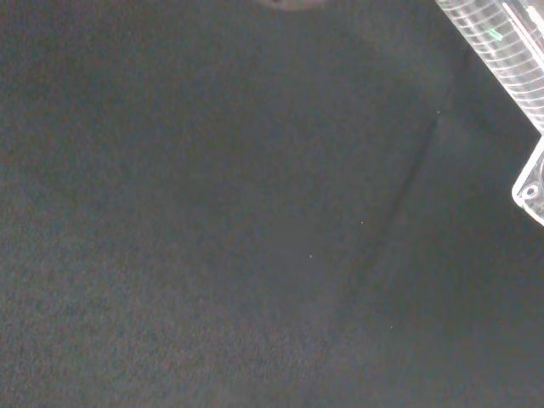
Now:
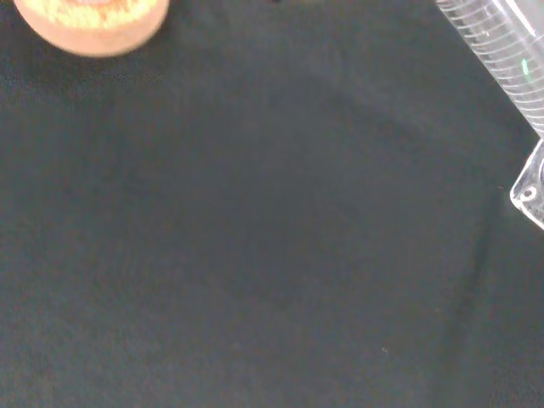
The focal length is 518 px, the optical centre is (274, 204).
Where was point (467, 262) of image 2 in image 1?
[395, 179]
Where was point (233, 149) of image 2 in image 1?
[181, 42]
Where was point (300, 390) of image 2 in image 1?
[231, 289]
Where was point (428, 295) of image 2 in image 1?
[357, 208]
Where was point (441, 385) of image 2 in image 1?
[356, 288]
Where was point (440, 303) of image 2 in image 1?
[366, 215]
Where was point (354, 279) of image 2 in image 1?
[291, 189]
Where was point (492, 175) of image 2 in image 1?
[431, 97]
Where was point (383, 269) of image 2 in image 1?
[320, 182]
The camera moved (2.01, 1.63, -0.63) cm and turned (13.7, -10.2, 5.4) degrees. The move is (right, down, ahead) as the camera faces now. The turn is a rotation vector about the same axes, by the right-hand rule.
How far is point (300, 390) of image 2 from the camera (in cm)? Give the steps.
Match in image 1: (231, 289)
Lens distortion: small
Corrected for the turn = (231, 289) rotated by (-13.7, 10.2, -5.4) degrees = (339, 424)
Shift in x = 339 − 300 = 39 px
Pixels from centre = 339 − 274 = 65 px
Depth = (focal length × move right − pixels from centre × move ahead) / shift = (518 × 2.01 − 65 × (-0.63)) / 39 = (1041.18 − (-40.95)) / 39 = 1082.13 / 39 = 27.7 cm
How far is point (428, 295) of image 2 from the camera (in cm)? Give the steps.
Match in image 1: (357, 208)
Lens distortion: small
Corrected for the turn = (357, 208) rotated by (-13.7, 10.2, -5.4) degrees = (466, 325)
Shift in x = 466 − 428 = 38 px
Pixels from centre = 466 − 274 = 192 px
Depth = (focal length × move right − pixels from centre × move ahead) / shift = (518 × 2.01 − 192 × (-0.63)) / 38 = (1041.18 − (-120.96)) / 38 = 1162.14 / 38 = 30.6 cm
